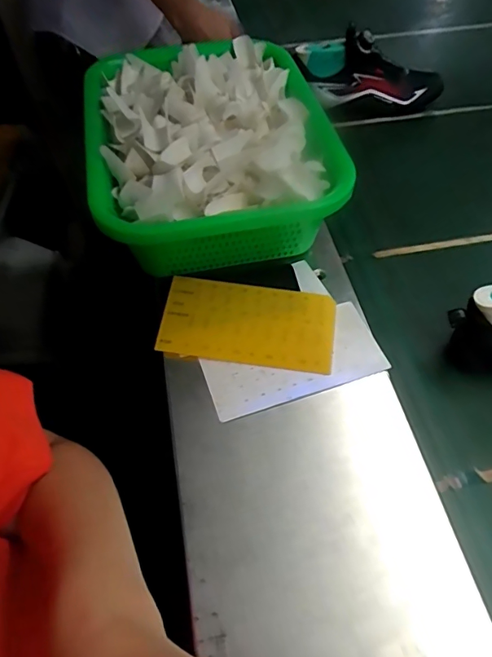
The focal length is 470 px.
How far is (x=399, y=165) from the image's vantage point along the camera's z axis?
0.814 metres

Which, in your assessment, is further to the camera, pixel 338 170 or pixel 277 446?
pixel 338 170

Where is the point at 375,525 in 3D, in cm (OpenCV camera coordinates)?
(11.5, 17.3, 41.5)

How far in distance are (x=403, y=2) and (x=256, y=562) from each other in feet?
4.217

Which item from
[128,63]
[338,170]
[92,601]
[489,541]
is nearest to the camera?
[92,601]

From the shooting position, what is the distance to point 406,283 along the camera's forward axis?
0.629 metres

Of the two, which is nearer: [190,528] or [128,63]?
[190,528]

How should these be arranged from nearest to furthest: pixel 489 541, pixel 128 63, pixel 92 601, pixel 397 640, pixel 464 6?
pixel 92 601
pixel 397 640
pixel 489 541
pixel 128 63
pixel 464 6

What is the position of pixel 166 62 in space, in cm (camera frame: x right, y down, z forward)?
(-11.7, -39.1, 69.1)

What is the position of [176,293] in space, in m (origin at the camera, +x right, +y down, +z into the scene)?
(-0.081, -0.041, 0.545)

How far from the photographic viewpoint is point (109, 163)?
0.535 m

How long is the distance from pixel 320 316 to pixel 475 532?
0.262 metres

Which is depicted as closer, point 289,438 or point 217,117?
point 289,438

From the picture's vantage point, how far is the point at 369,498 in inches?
16.79

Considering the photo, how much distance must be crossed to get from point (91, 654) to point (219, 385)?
1.044 ft

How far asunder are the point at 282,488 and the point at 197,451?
0.289 feet

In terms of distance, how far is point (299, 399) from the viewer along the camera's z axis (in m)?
0.490

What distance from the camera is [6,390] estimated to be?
1.091ft

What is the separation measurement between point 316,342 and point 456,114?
568 millimetres

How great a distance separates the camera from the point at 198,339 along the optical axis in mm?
520

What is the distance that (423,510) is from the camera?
1.396 ft

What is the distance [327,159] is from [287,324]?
0.207 metres

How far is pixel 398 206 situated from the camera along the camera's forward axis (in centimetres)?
77.8
